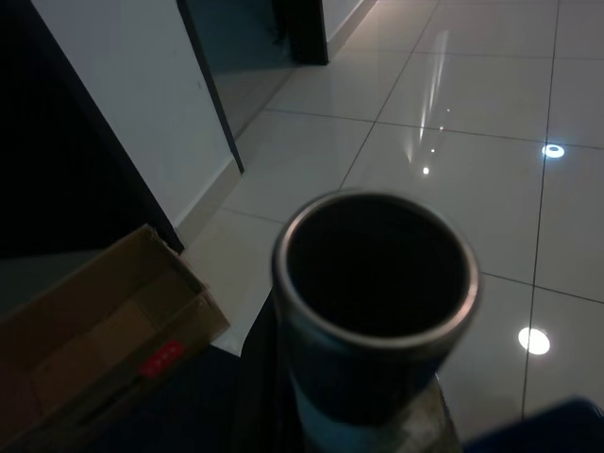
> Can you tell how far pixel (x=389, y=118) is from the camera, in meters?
Its depth is about 1.229 m.
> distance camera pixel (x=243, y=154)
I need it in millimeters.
Roughly 1227 mm from the viewpoint.
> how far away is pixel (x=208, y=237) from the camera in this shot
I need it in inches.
40.5 in, roughly.
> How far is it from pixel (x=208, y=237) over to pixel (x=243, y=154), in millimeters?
~340 mm
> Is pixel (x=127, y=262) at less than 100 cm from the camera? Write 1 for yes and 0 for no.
1
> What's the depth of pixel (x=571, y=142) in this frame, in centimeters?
It's roughly 104.1 cm from the lens.
